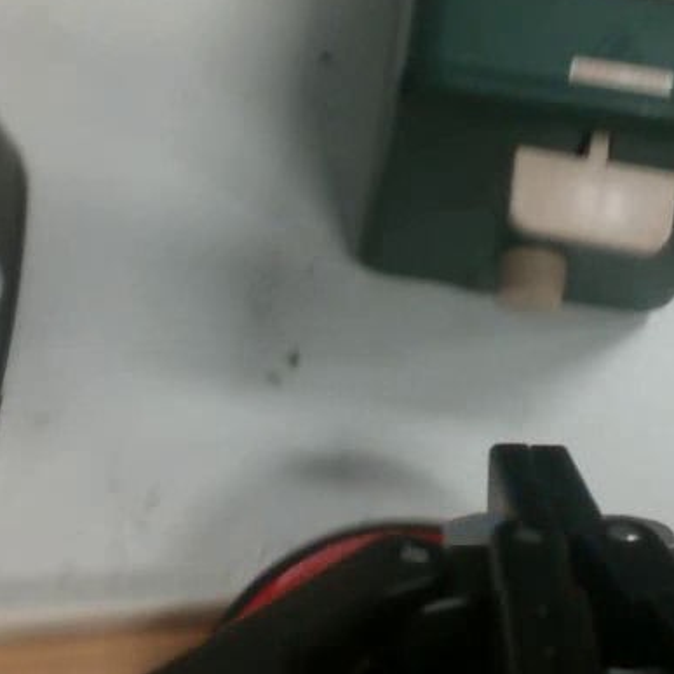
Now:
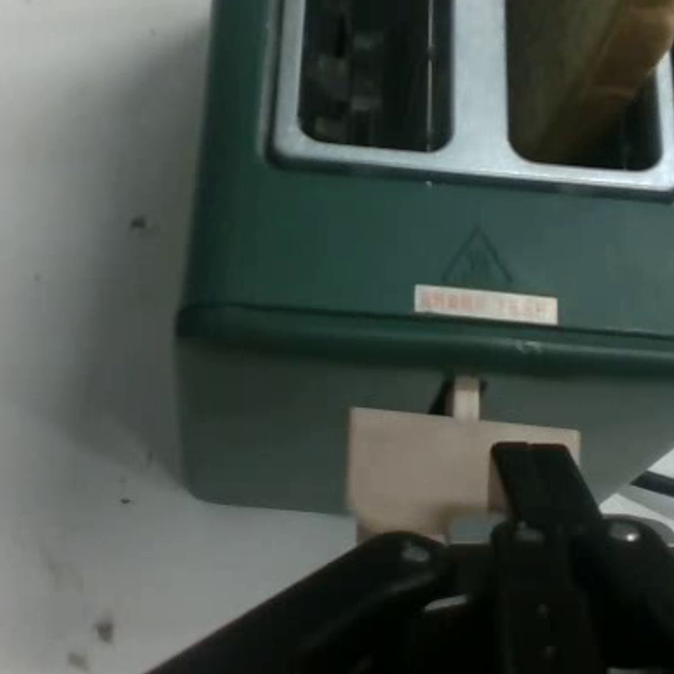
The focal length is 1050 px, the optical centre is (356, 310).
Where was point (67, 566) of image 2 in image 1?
[266, 309]
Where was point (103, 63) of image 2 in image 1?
out of view
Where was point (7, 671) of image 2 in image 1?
[223, 377]
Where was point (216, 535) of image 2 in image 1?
[379, 298]
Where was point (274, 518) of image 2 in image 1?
[424, 289]
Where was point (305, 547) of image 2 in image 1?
[447, 313]
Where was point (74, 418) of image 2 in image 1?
[273, 203]
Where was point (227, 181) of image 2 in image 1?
out of view
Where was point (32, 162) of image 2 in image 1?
[243, 4]
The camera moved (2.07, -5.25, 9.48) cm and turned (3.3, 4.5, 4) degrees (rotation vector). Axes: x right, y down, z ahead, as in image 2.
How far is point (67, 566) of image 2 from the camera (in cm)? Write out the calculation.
In image 1: (266, 309)
Lens distortion: small
Corrected for the turn = (266, 309) rotated by (-3.3, -4.5, -4) degrees = (184, 379)
Parallax in y = 379 − 566 = -187 px
Pixels from centre = 379 − 310 = 69 px
Depth = (focal length × move down − pixels from centre × move ahead) / parallax = (1050 × (-5.25) − 69 × 9.48) / (-187) = (-5512.5 − 654.12) / (-187) = -6166.62 / (-187) = 33.0 cm
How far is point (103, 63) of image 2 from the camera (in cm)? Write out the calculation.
In image 1: out of view, so can't triangulate
Depth by eye ≈ 41.1 cm
